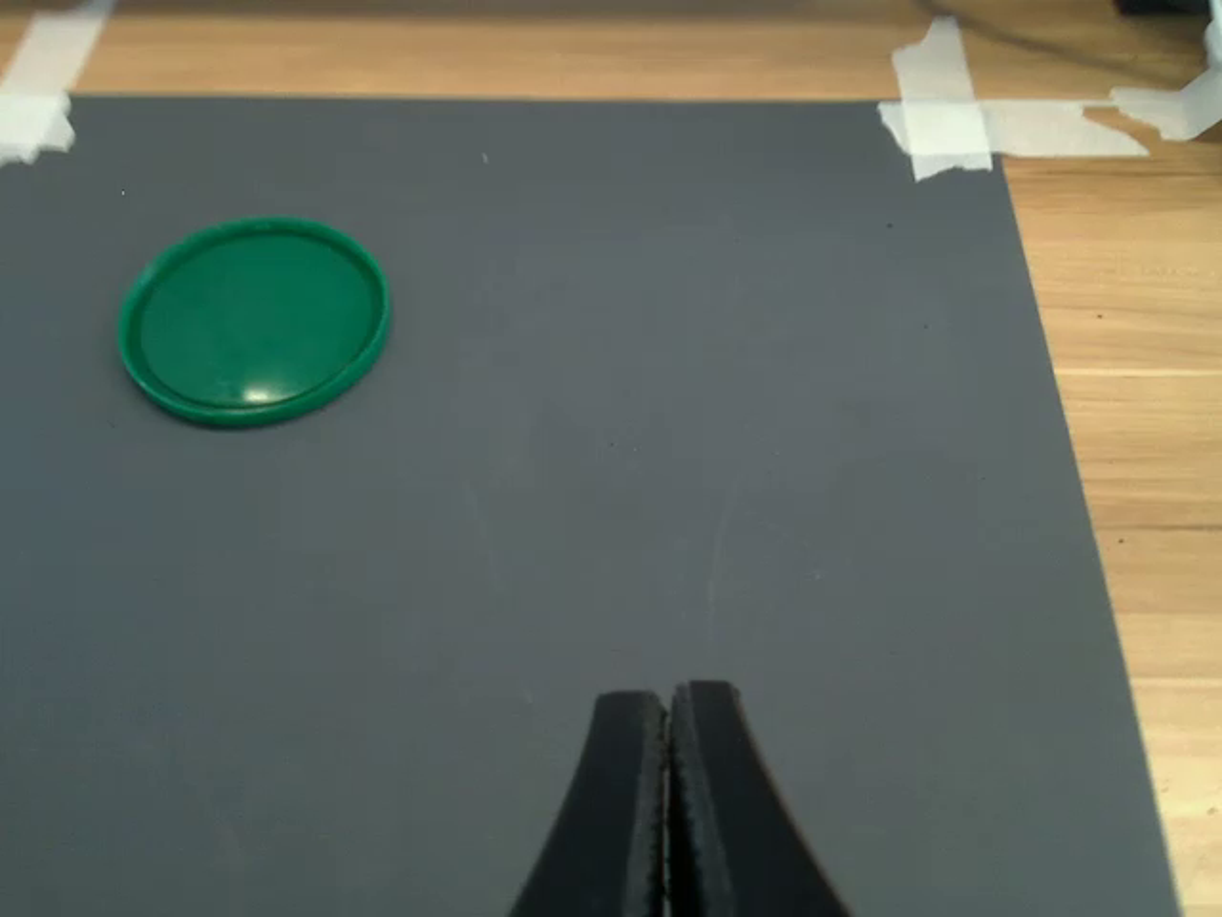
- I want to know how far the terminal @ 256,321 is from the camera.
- Around 390 mm.
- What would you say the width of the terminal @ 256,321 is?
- Around 88 mm.
